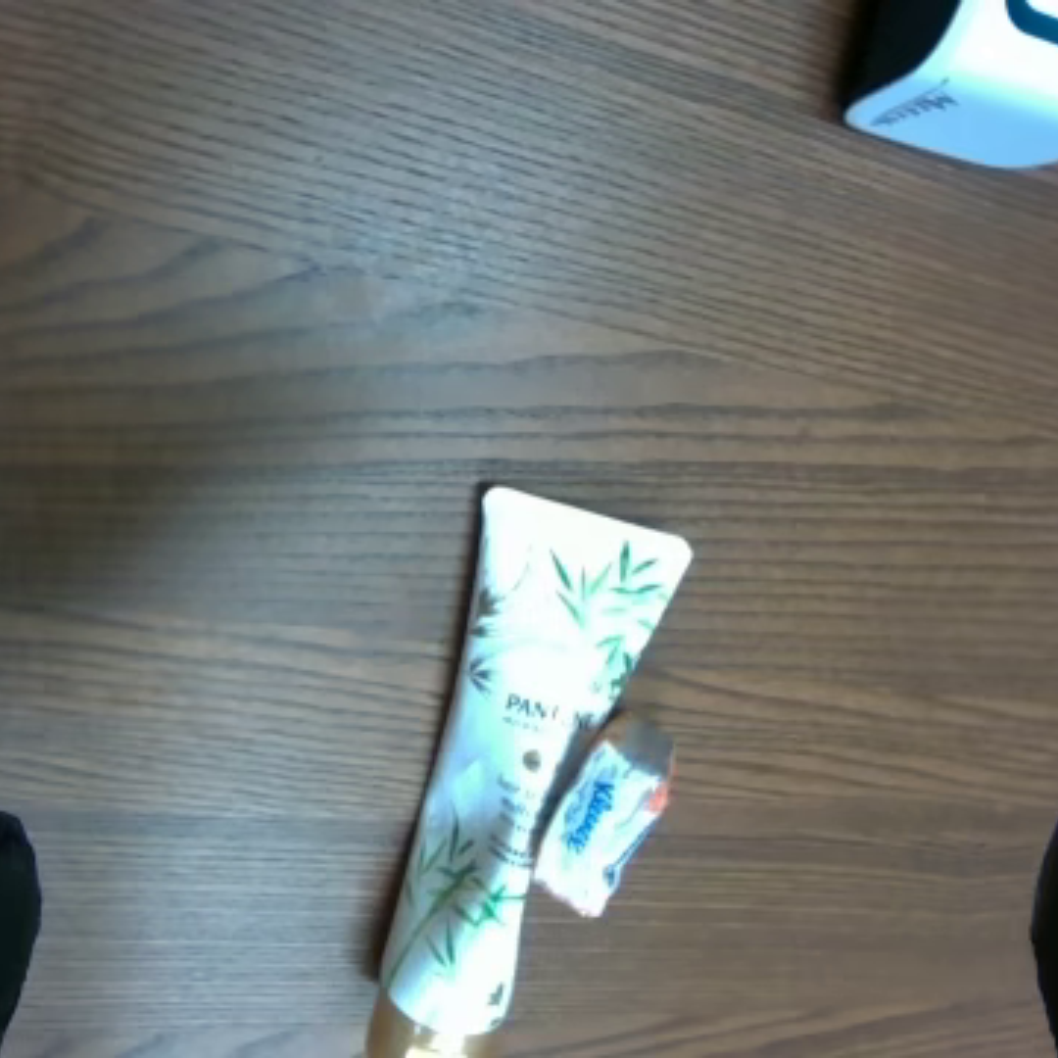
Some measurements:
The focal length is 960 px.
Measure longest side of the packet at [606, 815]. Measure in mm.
About 70mm, I think.
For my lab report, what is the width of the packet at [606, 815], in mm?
Just about 32mm.
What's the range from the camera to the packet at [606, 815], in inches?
Somewhere near 12.7in.
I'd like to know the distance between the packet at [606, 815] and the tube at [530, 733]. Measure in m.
I'd say 0.039m.
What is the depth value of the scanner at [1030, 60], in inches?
Approximately 11.2in.
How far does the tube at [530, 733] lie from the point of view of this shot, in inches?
Depth: 12.5in.
